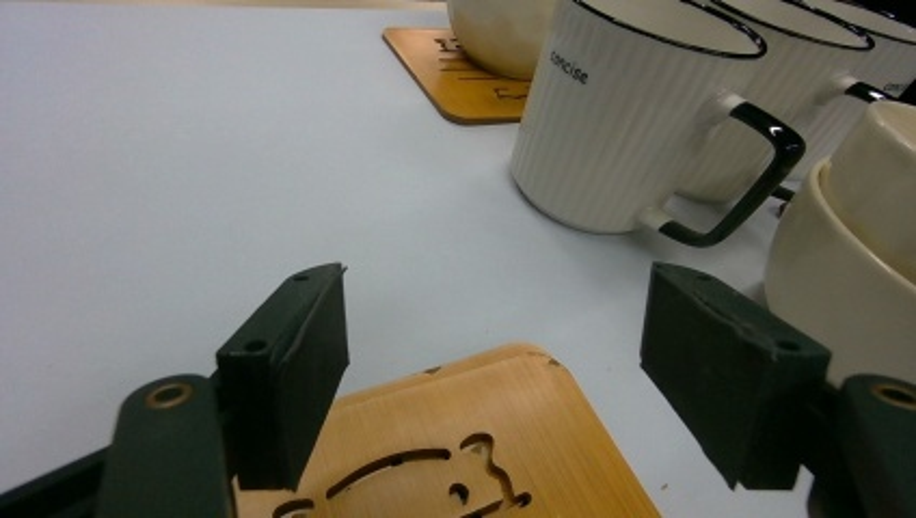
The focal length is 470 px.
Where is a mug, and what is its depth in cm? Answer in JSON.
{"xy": [647, 63], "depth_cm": 17.5}
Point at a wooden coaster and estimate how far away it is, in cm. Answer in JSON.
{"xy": [478, 98], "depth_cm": 31.1}
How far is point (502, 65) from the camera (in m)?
0.328
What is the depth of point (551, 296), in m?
0.203
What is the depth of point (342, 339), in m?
0.098
